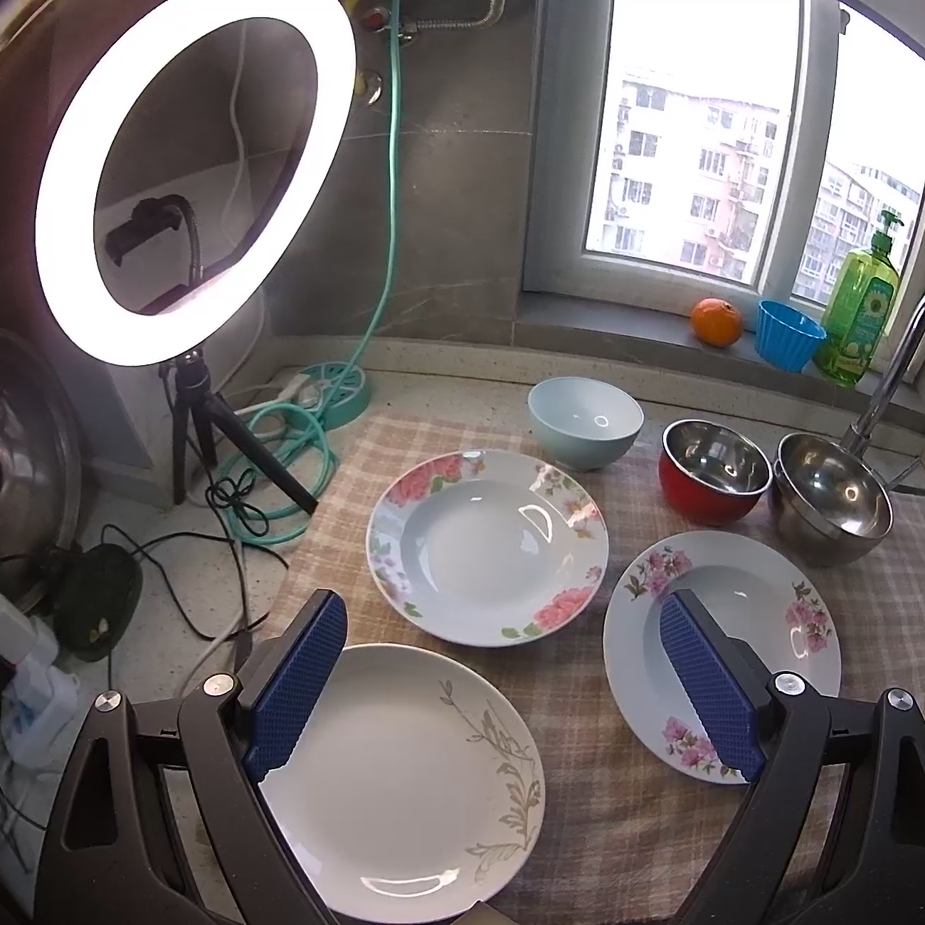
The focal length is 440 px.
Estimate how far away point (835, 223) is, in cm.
46.7
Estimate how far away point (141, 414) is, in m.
0.337
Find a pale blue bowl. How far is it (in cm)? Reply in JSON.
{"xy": [583, 422], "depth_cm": 43.1}
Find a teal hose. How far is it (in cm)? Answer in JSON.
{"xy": [299, 435], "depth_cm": 47.2}
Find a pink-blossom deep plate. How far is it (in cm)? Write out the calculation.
Location: (489, 547)
Endpoints: (366, 548), (608, 548)
Span in pixels = 608 − 366 = 242 px
True span ≈ 17.6 cm
Distance from the camera = focal length × true span / span in pixels = 440 × 17.6 / 242 = 32.0 cm
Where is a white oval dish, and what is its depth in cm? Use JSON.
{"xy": [405, 801], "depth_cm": 20.6}
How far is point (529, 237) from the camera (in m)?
0.553
